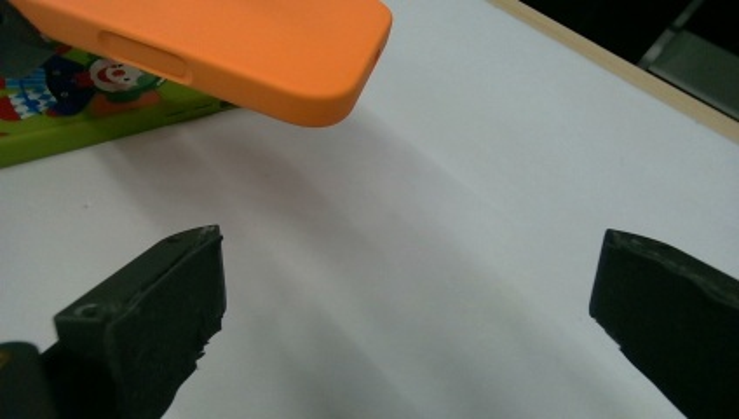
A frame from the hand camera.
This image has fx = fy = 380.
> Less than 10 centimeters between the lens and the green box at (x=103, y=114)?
no
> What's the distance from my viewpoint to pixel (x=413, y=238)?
approximately 18.5 centimeters
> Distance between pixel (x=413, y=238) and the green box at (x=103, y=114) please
approximately 16.1 centimeters
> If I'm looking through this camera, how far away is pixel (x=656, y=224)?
approximately 22.1 centimeters
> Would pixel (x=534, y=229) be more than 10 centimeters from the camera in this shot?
yes
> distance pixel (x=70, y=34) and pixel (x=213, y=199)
approximately 8.9 centimeters
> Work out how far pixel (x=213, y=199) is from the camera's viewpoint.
approximately 17.7 centimeters
